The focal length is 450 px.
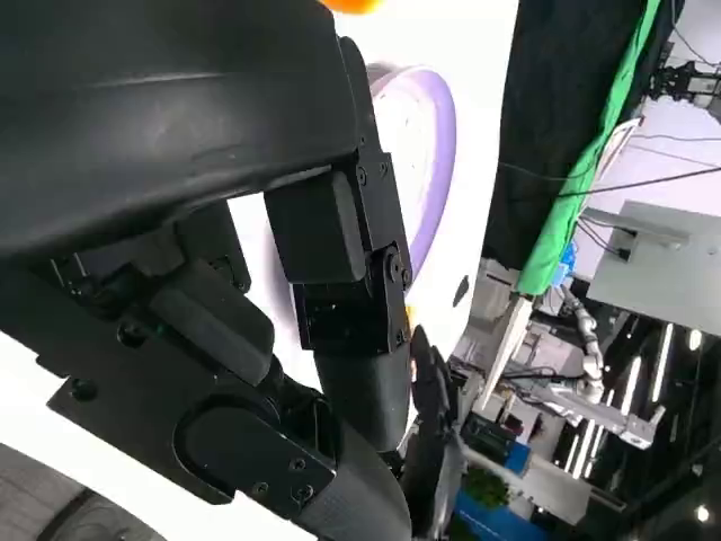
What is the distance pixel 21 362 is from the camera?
169 mm

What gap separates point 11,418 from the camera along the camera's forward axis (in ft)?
0.570

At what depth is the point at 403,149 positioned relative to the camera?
33.2 cm

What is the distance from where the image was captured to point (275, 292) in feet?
0.899

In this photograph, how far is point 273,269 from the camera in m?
0.262

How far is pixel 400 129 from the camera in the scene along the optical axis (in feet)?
1.036

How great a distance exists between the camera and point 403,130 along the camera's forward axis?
1.055 ft

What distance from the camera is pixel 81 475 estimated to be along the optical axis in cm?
21.2
